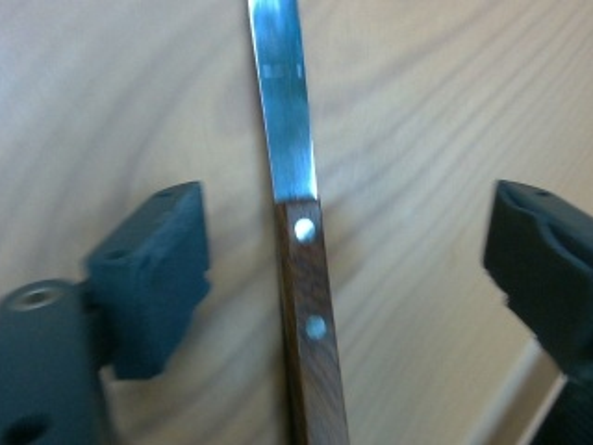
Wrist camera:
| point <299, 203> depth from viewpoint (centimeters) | 11 |
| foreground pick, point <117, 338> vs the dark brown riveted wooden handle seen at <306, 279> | point <117, 338> |
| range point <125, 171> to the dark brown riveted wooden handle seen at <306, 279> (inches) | 2 |
